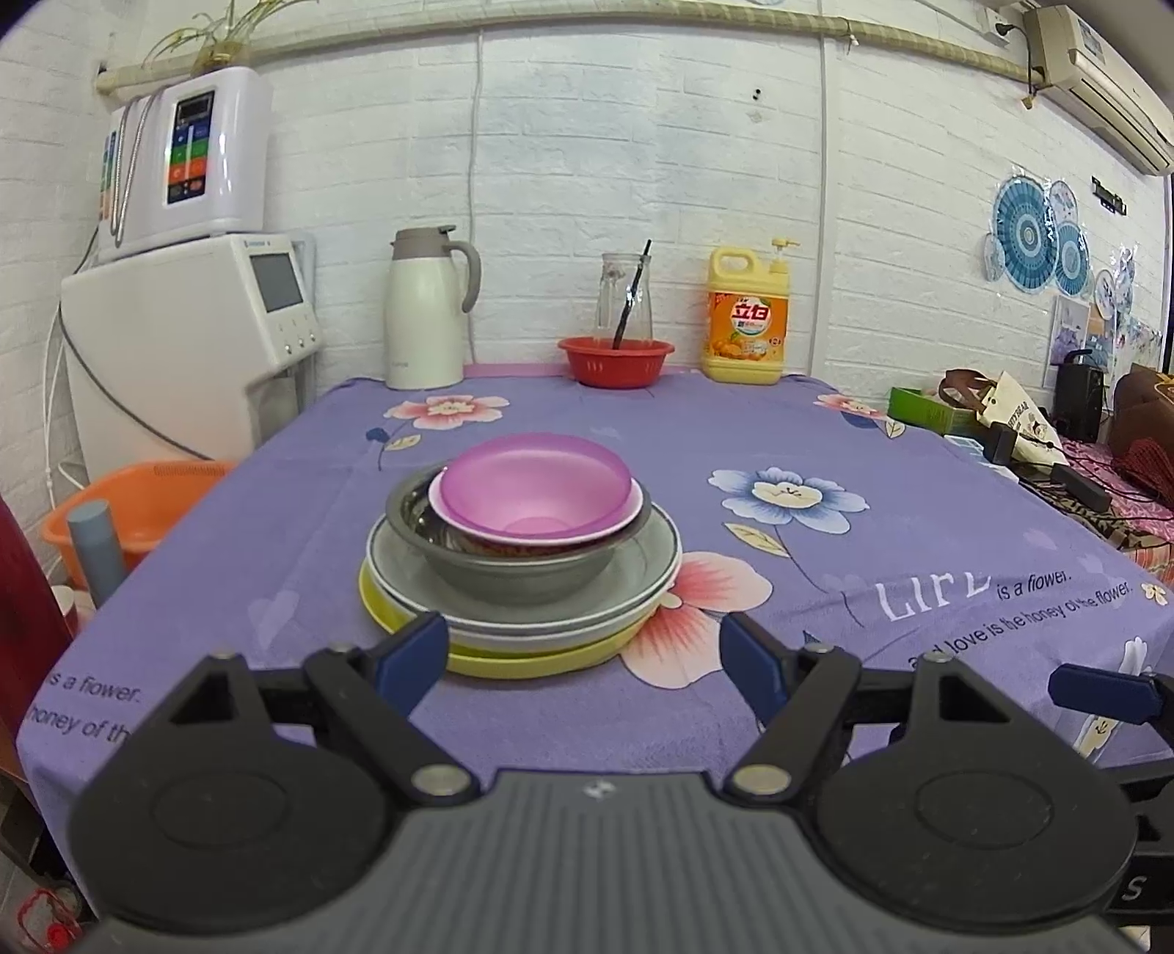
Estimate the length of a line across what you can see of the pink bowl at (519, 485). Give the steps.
True span: about 10.5 cm
Opposite edges: (435, 487), (631, 487)
Span in the image = 631 - 435 = 196 px
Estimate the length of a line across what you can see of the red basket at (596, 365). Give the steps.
True span: about 14.5 cm
Opposite edges: (568, 360), (662, 366)
Span in the image = sqrt((662 - 568)^2 + (366 - 360)^2) = 94 px
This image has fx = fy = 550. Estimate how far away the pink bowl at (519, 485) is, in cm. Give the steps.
Distance = focal length * true span / span in the image = 550 * 10.5 / 196 = 29.5 cm
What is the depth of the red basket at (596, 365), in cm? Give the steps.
Distance = focal length * true span / span in the image = 550 * 14.5 / 94 = 84.8 cm
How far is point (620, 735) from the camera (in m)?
0.220
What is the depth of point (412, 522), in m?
0.268
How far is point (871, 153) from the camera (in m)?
0.886
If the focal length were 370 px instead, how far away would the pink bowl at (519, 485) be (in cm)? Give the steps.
Distance = focal length * true span / span in the image = 370 * 10.5 / 196 = 19.8 cm
